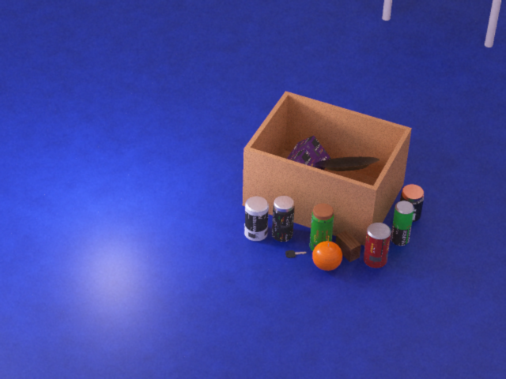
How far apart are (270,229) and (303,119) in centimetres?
37.5

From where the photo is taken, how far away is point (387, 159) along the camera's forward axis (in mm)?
3527

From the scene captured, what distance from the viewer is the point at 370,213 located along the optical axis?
3.291 m

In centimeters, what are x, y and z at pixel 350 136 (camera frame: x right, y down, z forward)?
(29.3, -15.8, 353.4)

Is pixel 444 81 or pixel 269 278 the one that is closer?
pixel 269 278

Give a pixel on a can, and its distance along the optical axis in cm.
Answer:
(377, 245), 324.7 cm

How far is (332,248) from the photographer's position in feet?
10.702

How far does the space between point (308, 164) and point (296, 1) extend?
1052 mm

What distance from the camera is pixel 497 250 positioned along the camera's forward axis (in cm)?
337.7

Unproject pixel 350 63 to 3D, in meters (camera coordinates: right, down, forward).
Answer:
(0.334, -0.432, 4.033)

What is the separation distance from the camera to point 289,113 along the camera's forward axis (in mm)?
3578

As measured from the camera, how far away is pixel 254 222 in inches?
130.99

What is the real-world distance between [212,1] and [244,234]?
1.223 meters

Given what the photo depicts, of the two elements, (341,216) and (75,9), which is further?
(75,9)

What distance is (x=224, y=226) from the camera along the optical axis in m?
3.426

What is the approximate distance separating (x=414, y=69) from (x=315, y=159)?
719 millimetres

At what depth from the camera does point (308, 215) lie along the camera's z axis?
340.1 centimetres

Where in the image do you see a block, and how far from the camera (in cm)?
(348, 245), 330.4 cm

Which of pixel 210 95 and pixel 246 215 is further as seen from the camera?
pixel 210 95
